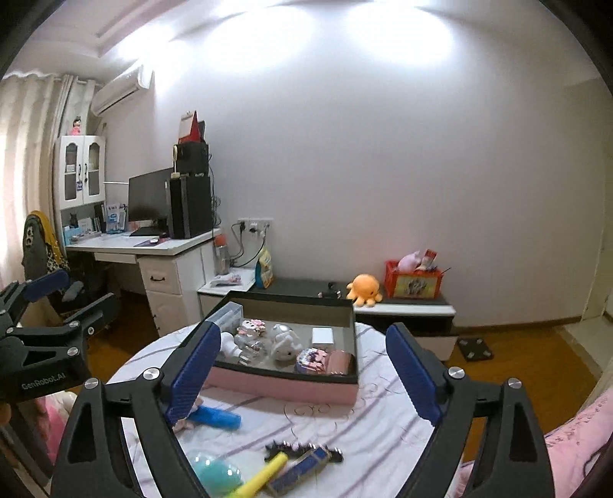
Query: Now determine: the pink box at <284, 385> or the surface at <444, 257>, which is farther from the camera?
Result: The surface at <444, 257>.
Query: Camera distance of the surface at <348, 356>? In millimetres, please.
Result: 320 millimetres.
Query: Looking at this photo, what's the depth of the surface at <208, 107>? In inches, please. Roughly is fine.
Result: 52 inches.
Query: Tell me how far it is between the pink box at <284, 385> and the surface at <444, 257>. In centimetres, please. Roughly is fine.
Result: 144 centimetres.
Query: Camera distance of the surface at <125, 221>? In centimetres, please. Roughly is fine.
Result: 167 centimetres.
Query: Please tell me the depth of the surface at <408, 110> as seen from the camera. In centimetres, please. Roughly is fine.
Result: 112 centimetres.
